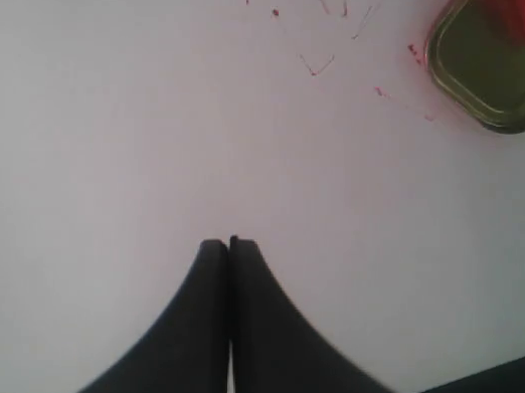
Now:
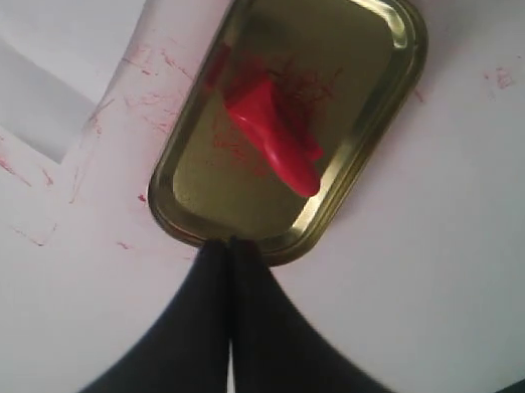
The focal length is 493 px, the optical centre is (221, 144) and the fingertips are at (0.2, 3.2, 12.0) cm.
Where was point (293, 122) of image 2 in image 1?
out of view
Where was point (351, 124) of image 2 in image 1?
out of view
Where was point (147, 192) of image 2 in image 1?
[422, 43]
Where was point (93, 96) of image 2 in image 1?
out of view
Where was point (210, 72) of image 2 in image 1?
out of view
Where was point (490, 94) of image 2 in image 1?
out of view
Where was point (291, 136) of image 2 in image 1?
out of view
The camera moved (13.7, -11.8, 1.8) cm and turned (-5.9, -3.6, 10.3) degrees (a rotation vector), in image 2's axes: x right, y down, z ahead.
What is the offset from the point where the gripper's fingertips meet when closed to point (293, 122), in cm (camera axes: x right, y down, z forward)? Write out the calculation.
In image 1: out of view, so can't triangulate
Estimated depth ≈ 21.1 cm
Right of the camera = (x − centre x) × depth / focal length = (293 − 221) × 21.1 / 493 = 3.1 cm
Down from the camera = (y − centre y) × depth / focal length = (122 − 144) × 21.1 / 493 = -0.9 cm
Offset = (right, down, depth) − fingertips = (3.1, -0.9, 21.1) − (0.2, 3.2, 12.0) = (2.9, -4.1, 9.1) cm
Is that point where the fingertips would close? no
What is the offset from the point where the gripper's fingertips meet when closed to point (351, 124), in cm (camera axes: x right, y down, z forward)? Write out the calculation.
In image 1: out of view, so can't triangulate
Estimated depth ≈ 22.2 cm
Right of the camera = (x − centre x) × depth / focal length = (351 − 221) × 22.2 / 493 = 5.9 cm
Down from the camera = (y − centre y) × depth / focal length = (124 − 144) × 22.2 / 493 = -0.9 cm
Offset = (right, down, depth) − fingertips = (5.9, -0.9, 22.2) − (0.2, 3.2, 12.0) = (5.7, -4.1, 10.2) cm
Is that point where the fingertips would close? no
